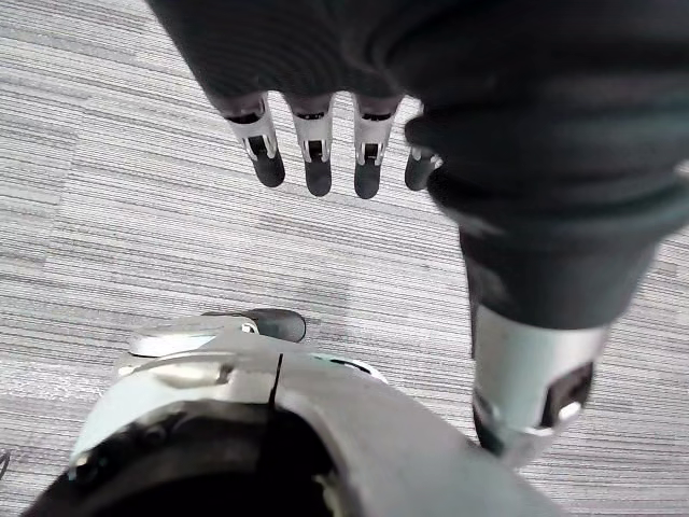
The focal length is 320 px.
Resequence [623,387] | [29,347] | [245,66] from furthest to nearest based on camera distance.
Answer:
[623,387] → [29,347] → [245,66]

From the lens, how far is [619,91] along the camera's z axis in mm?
44

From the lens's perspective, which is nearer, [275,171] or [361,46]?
[361,46]

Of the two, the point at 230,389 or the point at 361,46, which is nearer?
the point at 361,46

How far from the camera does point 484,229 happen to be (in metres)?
0.062

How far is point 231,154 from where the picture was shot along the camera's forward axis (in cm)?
57.4

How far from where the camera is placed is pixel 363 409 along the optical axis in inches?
3.87

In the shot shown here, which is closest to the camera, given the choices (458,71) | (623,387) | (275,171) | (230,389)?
(458,71)

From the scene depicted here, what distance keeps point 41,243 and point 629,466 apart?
119.5 centimetres

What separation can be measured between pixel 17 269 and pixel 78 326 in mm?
126

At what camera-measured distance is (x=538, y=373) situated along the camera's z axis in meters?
0.074

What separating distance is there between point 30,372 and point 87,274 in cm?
16.7

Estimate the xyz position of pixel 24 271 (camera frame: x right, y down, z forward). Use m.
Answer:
(-0.511, 0.006, 0.502)

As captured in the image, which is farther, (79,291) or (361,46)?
(79,291)

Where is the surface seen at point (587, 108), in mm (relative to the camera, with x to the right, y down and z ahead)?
(32, -22, 45)

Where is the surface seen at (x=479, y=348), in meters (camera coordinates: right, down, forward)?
(0.032, 0.020, 0.083)

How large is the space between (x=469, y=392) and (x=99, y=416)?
63.1 centimetres

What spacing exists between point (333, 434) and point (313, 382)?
0.87 inches

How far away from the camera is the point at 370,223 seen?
616 mm

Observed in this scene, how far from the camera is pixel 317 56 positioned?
78 mm

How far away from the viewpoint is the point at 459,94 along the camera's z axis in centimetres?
5.4

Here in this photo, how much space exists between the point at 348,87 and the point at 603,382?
0.872 metres

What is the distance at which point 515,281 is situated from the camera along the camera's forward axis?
65 millimetres
